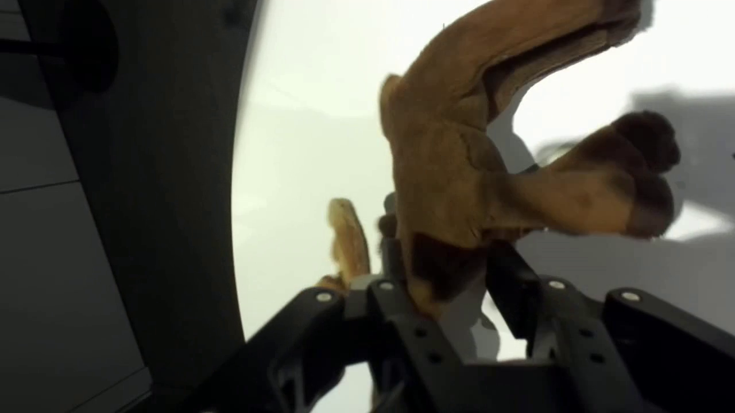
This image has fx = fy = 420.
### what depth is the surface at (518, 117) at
It's 23.0 centimeters away.

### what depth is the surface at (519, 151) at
It's 23.4 centimeters away.

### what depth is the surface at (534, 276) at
It's 13.5 centimeters away.

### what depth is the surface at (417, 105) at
It's 16.9 centimeters away.

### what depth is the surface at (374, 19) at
It's 25.4 centimeters away.

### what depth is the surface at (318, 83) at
It's 28.4 centimeters away.

